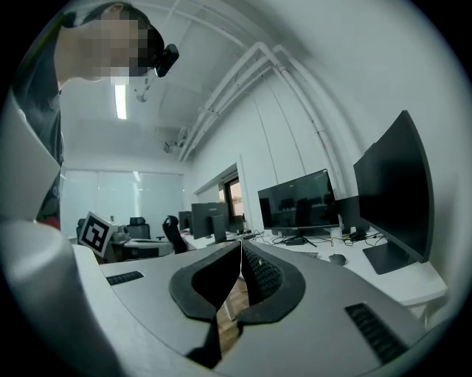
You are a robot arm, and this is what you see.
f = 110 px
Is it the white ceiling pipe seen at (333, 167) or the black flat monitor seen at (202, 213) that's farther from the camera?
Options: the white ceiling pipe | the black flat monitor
the black flat monitor
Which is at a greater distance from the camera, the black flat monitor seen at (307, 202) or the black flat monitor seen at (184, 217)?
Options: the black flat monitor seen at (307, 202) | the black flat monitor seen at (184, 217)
the black flat monitor seen at (184, 217)
